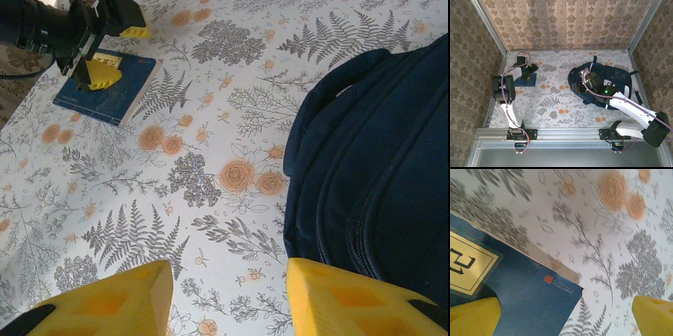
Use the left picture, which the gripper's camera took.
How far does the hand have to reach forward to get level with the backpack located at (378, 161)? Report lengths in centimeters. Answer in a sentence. The gripper's remaining advance to be level with the backpack located at (378, 161) is 8.7 centimeters.
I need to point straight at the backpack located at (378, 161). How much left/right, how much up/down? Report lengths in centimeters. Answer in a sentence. The sideways and vertical offset from the gripper's axis to the backpack located at (378, 161) is 9.6 centimeters right and 0.3 centimeters up.
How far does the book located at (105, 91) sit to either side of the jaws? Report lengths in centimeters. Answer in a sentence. Measured sideways from the fingers, the position of the book located at (105, 91) is 20.1 centimeters left.
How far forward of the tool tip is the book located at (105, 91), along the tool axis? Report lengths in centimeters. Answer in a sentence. The fingertips would draw level with the book located at (105, 91) after a forward move of 40.0 centimeters.
